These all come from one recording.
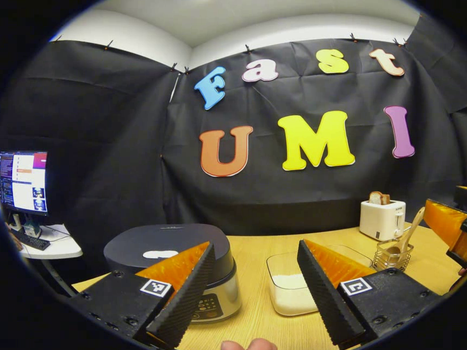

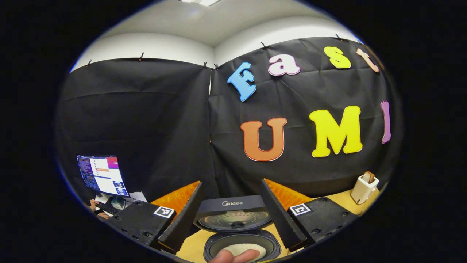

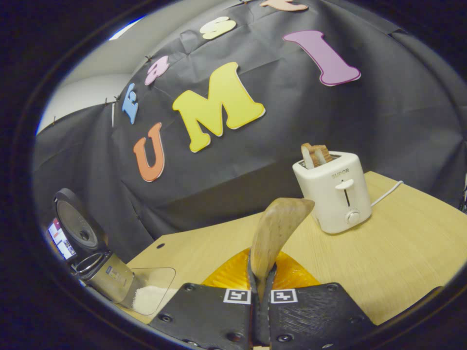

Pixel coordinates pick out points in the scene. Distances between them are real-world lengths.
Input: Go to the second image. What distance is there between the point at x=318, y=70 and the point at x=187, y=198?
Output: 84.7 centimeters.
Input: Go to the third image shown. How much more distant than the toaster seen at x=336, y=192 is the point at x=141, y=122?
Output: 52.3 centimeters.
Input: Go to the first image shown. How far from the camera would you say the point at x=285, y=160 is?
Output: 76.4 centimeters.
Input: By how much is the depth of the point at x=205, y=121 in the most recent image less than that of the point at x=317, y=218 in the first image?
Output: 10.9 centimeters.
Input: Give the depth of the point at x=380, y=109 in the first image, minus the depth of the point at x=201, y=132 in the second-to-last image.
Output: -38.7 centimeters.
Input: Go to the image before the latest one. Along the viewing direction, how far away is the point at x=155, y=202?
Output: 7.4 centimeters.
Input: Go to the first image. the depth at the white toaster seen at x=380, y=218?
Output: 41.9 centimeters.
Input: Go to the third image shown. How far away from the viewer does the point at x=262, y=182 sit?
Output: 58.1 centimeters.
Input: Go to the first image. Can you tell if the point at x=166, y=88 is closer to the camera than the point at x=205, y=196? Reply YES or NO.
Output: NO.
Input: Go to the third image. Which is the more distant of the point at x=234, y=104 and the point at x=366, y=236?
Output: The point at x=234, y=104.
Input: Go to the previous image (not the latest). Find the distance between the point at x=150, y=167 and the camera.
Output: 66.6 centimeters.
